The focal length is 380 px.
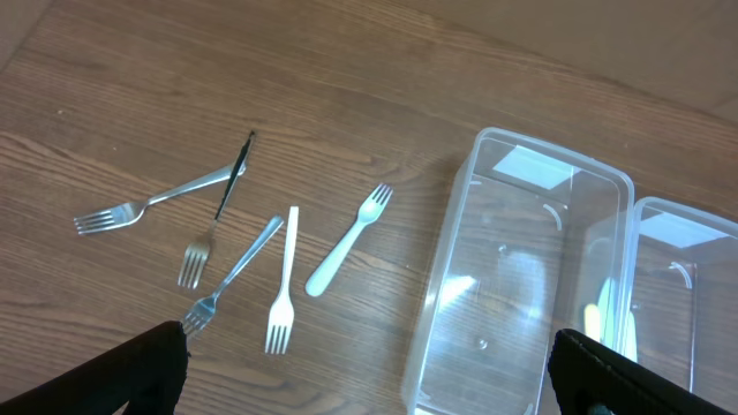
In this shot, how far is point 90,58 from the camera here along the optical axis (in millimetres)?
480

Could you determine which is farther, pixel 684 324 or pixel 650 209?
pixel 684 324

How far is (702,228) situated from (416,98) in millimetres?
376

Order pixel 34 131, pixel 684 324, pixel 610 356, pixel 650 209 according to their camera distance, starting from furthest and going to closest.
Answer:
pixel 684 324 > pixel 34 131 > pixel 650 209 > pixel 610 356

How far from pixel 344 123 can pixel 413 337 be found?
282mm

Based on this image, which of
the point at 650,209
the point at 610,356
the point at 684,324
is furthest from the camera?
the point at 684,324

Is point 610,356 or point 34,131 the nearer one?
point 610,356

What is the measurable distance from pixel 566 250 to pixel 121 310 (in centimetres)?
53.6

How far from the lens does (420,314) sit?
443 mm

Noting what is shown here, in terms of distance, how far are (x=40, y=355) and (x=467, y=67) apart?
0.623 m

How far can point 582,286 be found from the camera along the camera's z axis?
47.5 cm

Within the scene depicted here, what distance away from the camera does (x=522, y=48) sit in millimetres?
567

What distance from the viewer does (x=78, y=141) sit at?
44.9 centimetres

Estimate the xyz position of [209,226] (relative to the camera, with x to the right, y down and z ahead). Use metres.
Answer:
(-0.190, 0.021, 0.440)

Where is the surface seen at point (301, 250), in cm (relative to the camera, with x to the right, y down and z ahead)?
(-8.2, 5.0, 44.5)

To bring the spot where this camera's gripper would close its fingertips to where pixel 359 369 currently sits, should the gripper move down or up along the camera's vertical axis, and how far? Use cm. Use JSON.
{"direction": "down", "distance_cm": 14.6}

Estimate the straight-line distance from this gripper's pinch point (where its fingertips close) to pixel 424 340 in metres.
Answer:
0.320

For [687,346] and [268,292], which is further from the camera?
[687,346]

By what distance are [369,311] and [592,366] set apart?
0.371 metres

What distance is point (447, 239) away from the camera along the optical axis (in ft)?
1.378

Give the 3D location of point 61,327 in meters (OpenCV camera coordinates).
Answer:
(-0.327, 0.126, 0.393)

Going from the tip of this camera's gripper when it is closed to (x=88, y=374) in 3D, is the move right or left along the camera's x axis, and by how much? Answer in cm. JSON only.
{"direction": "left", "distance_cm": 4.9}

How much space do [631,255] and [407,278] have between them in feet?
0.783

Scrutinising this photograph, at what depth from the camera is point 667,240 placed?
1.555 ft

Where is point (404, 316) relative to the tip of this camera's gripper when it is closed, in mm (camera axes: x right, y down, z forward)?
(40, 92, 344)

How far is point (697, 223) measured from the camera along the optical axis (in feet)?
1.373

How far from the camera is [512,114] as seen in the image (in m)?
0.533
